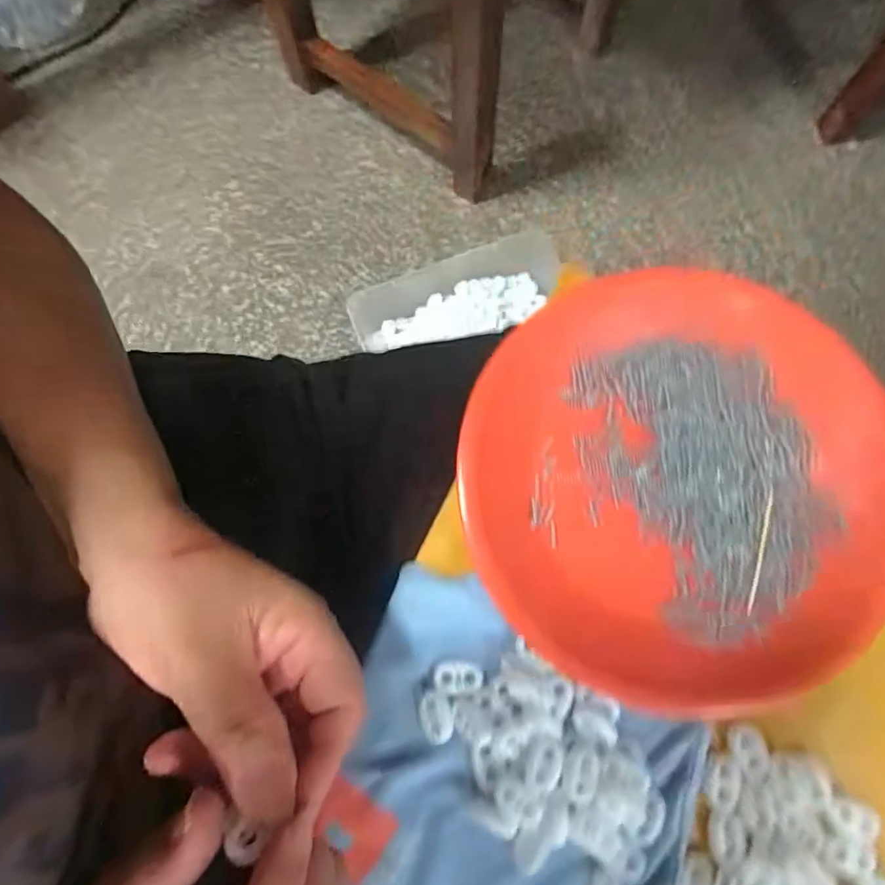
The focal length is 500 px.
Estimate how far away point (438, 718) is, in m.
0.224
